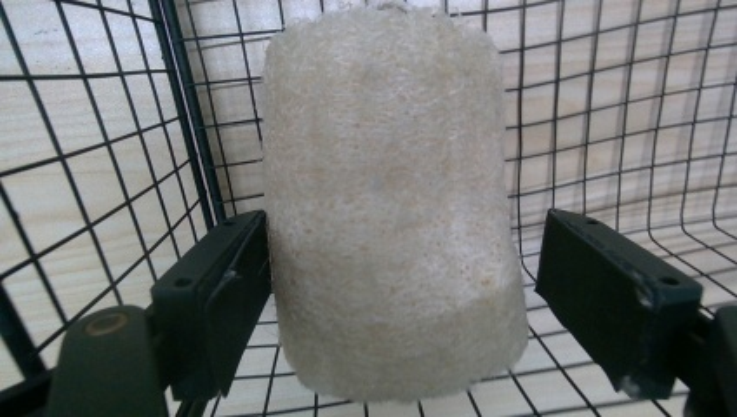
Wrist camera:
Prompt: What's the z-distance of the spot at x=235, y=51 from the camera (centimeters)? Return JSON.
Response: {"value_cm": 11.8}

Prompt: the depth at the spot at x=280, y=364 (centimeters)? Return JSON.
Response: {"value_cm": 16.3}

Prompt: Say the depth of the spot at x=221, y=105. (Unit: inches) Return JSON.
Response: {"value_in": 4.8}

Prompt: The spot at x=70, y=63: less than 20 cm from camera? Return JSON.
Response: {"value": true}

